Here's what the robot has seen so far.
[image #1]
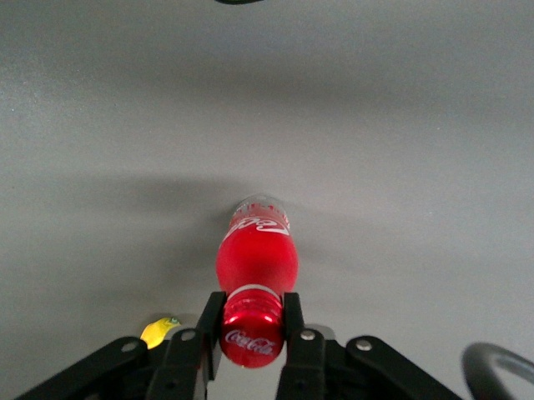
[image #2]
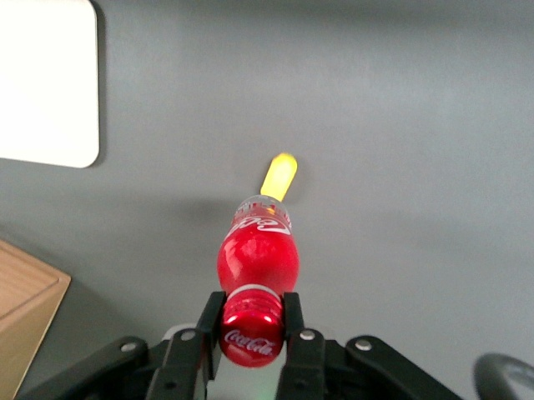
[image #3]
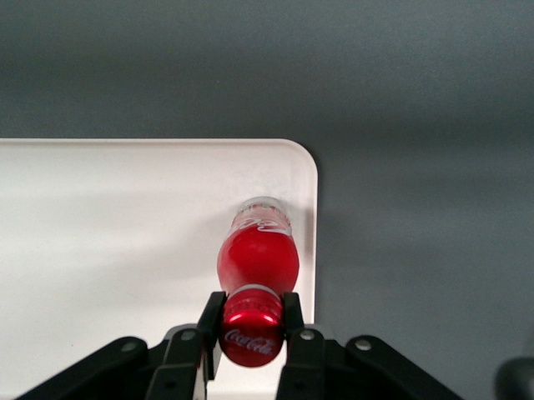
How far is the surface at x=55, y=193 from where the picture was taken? 29.4 cm.
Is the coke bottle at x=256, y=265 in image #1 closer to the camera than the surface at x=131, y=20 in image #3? Yes.
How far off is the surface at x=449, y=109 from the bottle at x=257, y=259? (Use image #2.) 47.2 cm.
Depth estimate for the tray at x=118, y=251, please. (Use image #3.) 30.4 cm.
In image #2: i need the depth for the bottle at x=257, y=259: 17.0 cm.
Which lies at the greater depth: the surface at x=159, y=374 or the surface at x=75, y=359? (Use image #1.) The surface at x=75, y=359.
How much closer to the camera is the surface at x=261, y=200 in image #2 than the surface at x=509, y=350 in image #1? 9.9 cm.
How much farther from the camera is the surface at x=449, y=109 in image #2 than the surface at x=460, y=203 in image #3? 19.0 cm.
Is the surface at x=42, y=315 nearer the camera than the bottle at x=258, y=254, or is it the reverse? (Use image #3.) The bottle at x=258, y=254.
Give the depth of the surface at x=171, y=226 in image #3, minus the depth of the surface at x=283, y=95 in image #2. -20.3 cm.
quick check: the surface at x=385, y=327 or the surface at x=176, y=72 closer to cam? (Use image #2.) The surface at x=176, y=72.
